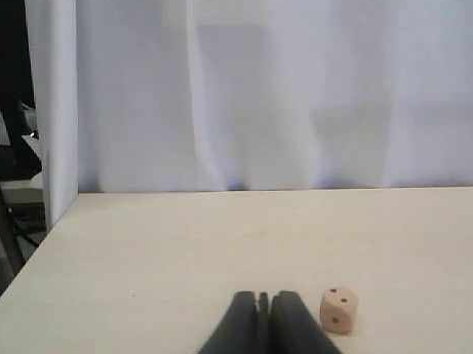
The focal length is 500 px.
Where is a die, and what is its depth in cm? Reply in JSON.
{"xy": [339, 306], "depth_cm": 42.3}
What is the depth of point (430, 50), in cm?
61.4
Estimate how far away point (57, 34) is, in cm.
57.1
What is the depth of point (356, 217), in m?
0.62
